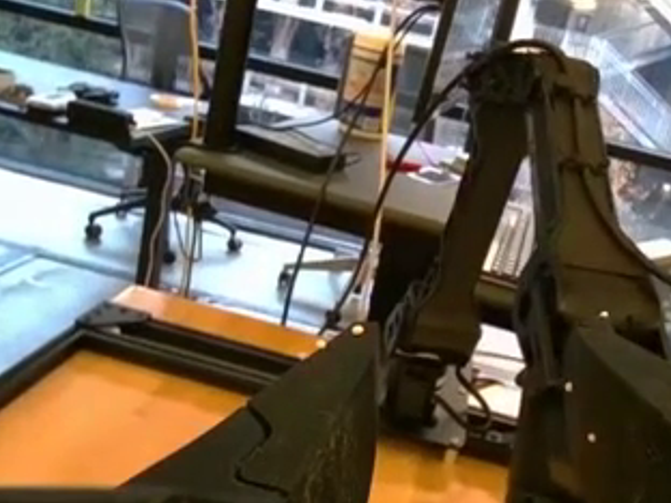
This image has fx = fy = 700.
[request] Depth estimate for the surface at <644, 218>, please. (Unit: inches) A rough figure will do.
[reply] Approximately 134 in
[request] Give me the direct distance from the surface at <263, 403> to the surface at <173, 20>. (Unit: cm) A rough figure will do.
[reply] Approximately 358 cm
